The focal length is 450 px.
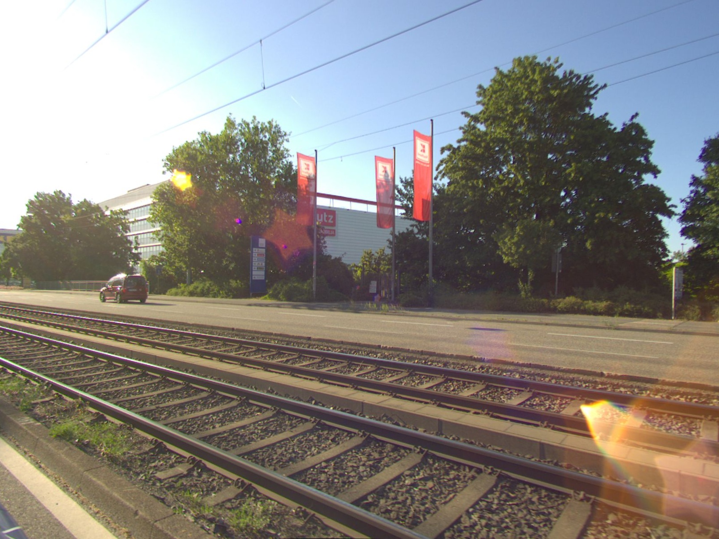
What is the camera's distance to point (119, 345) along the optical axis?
1113cm

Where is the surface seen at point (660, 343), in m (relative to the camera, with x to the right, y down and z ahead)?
(7.66, 1.84, 11.97)

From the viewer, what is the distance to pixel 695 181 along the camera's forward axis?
72.0 ft

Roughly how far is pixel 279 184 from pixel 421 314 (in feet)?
62.0

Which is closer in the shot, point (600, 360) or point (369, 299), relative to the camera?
point (600, 360)

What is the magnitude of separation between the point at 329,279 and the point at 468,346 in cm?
2709

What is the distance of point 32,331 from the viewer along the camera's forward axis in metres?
13.1

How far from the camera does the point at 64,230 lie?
69733 mm

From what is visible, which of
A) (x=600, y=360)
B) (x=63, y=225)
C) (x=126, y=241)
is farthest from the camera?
(x=126, y=241)

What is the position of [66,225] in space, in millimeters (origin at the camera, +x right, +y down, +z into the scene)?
(-43344, -6375, 63679)

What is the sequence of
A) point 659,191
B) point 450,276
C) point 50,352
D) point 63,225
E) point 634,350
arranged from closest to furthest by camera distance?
point 50,352
point 634,350
point 659,191
point 450,276
point 63,225

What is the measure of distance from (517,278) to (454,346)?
1671 centimetres

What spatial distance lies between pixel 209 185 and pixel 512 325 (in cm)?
2401

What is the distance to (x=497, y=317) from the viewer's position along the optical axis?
19339mm

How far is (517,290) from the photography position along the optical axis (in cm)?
2605

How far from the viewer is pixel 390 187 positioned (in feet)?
96.3

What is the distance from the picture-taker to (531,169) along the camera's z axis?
82.3 ft

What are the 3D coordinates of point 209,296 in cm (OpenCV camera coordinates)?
(-1236, 219, 3614)

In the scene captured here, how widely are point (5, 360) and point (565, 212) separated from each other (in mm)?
24156

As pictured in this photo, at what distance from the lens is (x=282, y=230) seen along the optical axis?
121 feet

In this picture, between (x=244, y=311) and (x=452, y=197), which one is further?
(x=452, y=197)

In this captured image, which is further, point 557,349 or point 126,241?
point 126,241

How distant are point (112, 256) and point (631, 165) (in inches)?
2575
